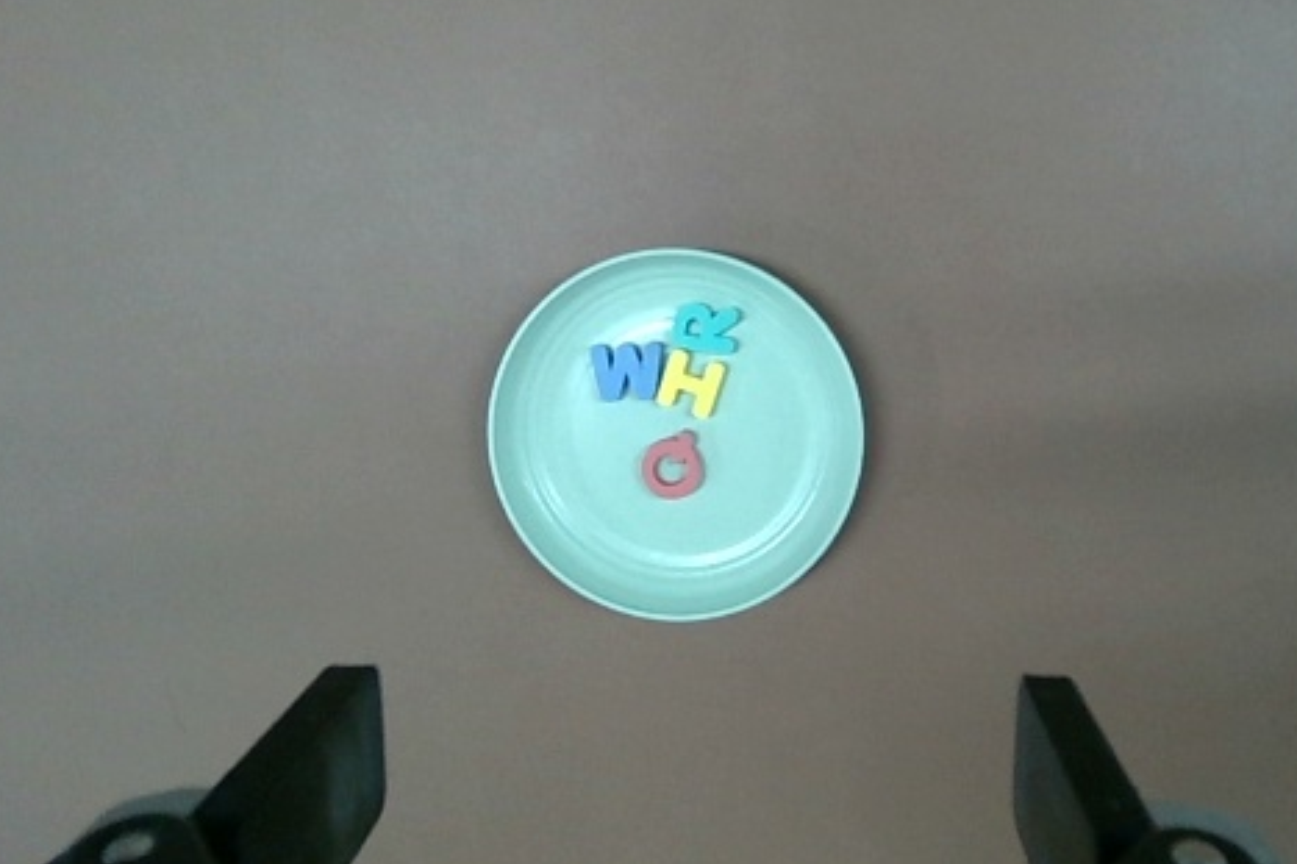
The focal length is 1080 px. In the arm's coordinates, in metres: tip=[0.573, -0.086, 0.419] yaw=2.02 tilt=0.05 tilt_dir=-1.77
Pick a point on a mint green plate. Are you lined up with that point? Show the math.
Mint green plate: at (781, 437)
Where the gripper would land: (786, 392)
Offset right in the image ~ -0.003 m
Offset up in the image ~ -0.024 m
Image right, in the arm's axes = (cos(yaw), sin(yaw)) = (cos(2.02), sin(2.02)) = (-0.434, 0.901)
Image up, in the arm's axes = (-sin(yaw), cos(yaw)) = (-0.901, -0.434)
Move = offset right * image right + offset up * image up = -0.003 * (-0.434, 0.901) + (-0.024) * (-0.901, -0.434) = (0.023, 0.008) m
New position = tip + move = (0.573, -0.086) + (0.023, 0.008) = (0.596, -0.078) m
Length of the move = sqrt(0.023**2 + 0.008**2) = 0.024 m
Lined up (within 0.02 m)? 0.024 >= 0.02, so no
